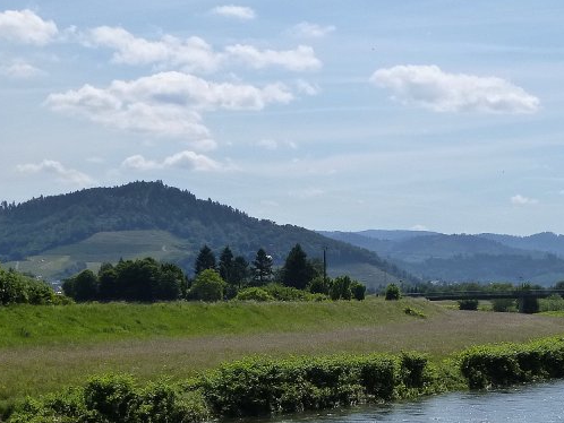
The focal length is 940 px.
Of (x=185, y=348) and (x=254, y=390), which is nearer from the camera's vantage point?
(x=254, y=390)

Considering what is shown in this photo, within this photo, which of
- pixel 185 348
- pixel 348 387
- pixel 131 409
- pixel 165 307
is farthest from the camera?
pixel 165 307

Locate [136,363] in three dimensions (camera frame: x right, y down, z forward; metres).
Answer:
(-7.69, 8.11, 50.24)

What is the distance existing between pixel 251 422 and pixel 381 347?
24988mm

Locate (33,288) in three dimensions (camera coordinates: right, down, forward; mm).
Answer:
(-20143, 6415, 78235)

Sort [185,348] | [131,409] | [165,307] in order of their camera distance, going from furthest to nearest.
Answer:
[165,307] > [185,348] > [131,409]

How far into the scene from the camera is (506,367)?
189 feet

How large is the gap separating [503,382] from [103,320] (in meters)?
30.2

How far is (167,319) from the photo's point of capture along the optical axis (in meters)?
75.7

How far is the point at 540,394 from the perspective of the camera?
170 feet

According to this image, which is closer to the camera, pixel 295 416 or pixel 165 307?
pixel 295 416

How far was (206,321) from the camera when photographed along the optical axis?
78867mm

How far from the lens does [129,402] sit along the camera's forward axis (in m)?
39.6

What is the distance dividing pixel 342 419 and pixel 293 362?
6379mm

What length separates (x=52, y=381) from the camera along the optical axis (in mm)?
42098

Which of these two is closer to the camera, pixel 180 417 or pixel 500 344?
pixel 180 417

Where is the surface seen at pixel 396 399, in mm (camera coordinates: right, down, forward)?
(5991, 9856, 48461)

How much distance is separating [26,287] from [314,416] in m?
40.5

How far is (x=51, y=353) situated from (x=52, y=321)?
41.7 ft

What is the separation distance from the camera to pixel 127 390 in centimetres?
3988

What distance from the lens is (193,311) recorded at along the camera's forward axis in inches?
3148

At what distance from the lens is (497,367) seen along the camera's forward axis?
5730 cm

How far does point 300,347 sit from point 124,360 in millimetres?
14546
